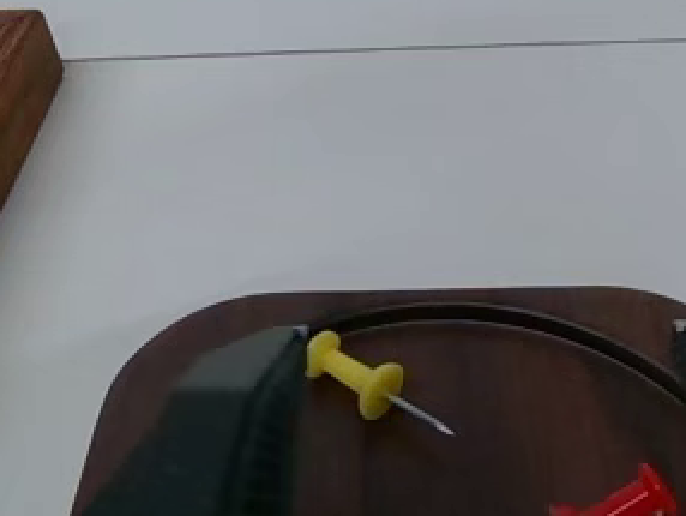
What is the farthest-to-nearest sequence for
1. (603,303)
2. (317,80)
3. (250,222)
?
(317,80), (250,222), (603,303)

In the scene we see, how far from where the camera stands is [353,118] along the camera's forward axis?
188 millimetres

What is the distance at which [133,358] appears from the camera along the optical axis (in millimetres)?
142

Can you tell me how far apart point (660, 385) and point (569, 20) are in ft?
0.346

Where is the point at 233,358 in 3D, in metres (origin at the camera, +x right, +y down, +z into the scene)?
(-0.012, 0.011, 0.102)

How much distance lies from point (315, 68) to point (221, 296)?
0.064 metres

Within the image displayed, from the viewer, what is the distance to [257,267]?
162mm

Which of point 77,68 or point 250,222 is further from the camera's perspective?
point 77,68

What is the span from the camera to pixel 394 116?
0.188 m

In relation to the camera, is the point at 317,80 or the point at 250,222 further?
the point at 317,80

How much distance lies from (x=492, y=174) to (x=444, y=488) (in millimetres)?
71

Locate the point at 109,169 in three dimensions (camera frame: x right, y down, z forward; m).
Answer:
(-0.044, -0.017, 0.180)

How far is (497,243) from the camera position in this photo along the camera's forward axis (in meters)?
0.163

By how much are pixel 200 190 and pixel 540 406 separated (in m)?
0.078

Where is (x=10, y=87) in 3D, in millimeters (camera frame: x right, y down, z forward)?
(-62, -32, 180)

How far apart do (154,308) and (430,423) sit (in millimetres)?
52

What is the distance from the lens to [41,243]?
0.550 ft

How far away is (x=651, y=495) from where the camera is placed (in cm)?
11.5

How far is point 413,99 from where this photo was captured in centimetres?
19.1

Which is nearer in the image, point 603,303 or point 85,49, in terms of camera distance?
point 603,303

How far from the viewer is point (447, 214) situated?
6.63 inches

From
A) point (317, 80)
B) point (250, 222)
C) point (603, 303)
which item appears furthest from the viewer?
point (317, 80)
